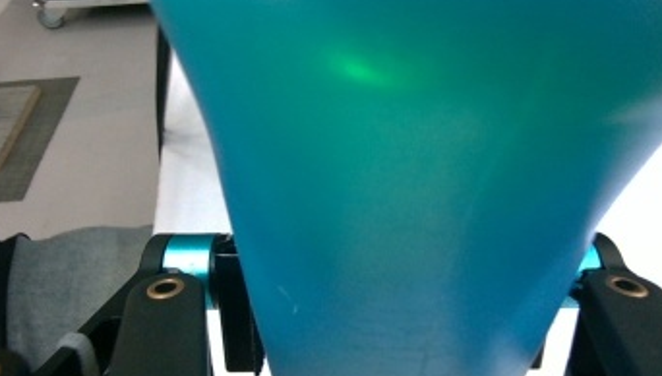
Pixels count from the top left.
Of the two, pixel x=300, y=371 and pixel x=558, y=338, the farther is pixel x=558, y=338.
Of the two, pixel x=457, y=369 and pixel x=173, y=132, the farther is pixel x=173, y=132.
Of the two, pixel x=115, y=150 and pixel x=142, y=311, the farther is pixel x=115, y=150.
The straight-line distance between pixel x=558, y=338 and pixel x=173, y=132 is 35 cm.
